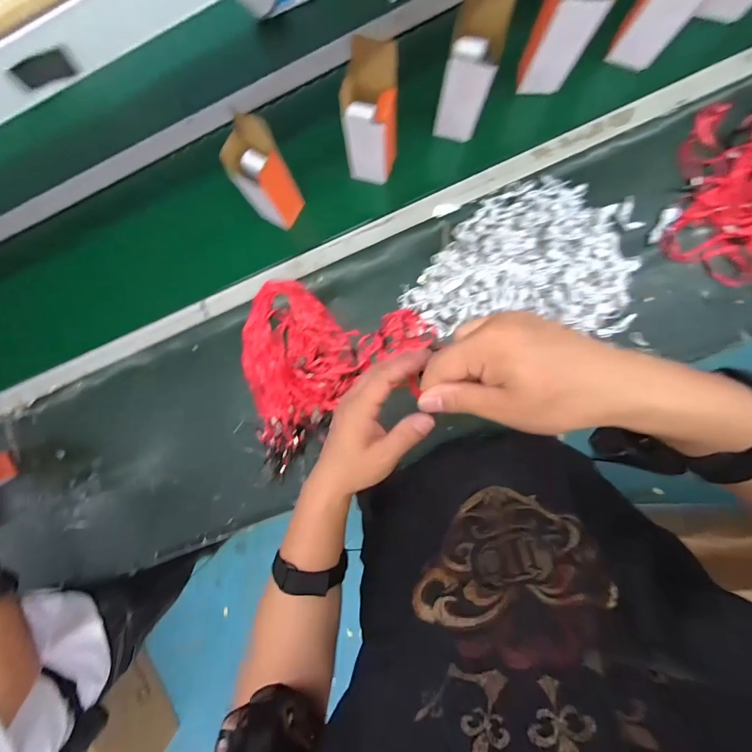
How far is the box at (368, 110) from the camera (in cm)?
60.3
